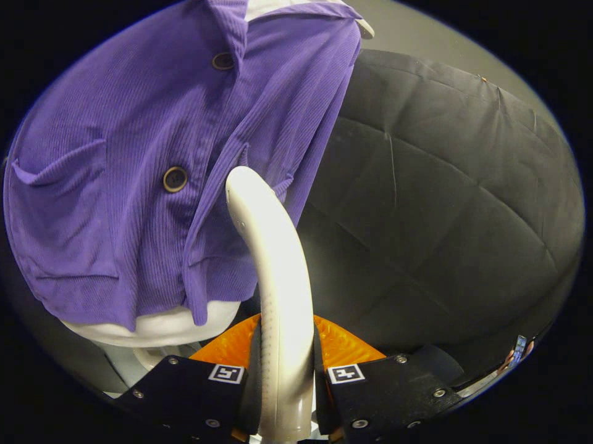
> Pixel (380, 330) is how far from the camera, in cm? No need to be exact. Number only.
55
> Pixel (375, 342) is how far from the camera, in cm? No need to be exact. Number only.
55
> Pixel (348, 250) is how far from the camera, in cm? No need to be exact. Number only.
61
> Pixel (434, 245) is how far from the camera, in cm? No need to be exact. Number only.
46
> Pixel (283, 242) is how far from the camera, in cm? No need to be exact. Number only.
11
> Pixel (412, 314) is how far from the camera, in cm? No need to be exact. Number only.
49
